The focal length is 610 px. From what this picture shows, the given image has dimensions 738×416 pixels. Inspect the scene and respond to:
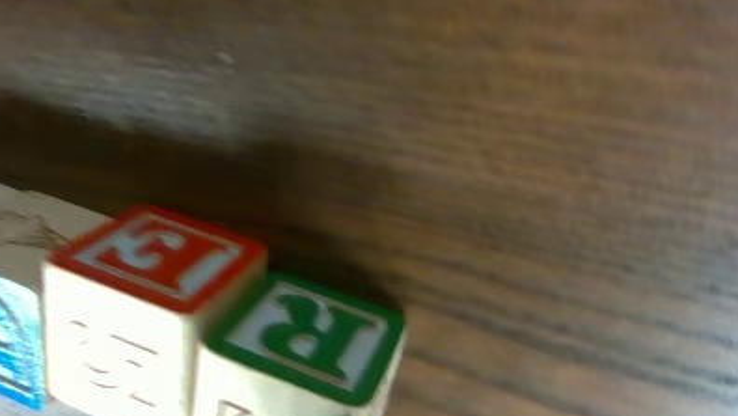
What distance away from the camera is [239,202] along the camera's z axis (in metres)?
0.12

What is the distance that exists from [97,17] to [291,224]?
0.175 ft

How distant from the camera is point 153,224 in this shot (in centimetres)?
11.4

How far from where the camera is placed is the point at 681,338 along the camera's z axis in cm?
10.3

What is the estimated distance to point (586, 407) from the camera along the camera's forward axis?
112 mm

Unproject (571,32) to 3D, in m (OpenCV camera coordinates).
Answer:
(0.029, -0.025, 0.093)

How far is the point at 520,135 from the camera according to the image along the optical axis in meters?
0.10

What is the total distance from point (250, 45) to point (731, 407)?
0.339 feet

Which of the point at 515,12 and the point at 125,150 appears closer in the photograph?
the point at 515,12

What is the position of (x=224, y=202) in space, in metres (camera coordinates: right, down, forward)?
(-0.029, -0.001, 0.119)

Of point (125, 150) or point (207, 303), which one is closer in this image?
point (207, 303)

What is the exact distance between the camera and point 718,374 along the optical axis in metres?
0.10

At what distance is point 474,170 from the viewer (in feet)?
0.34

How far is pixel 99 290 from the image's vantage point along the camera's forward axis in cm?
9.5

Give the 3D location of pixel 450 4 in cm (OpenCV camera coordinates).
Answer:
(1.2, -3.1, 9.6)

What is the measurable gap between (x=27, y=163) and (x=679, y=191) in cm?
12.8

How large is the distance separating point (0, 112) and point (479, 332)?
111 mm

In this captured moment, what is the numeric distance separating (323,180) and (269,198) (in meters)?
0.01

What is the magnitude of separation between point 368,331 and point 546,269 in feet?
0.11

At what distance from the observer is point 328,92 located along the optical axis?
0.11 m

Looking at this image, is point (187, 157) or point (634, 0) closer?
point (634, 0)
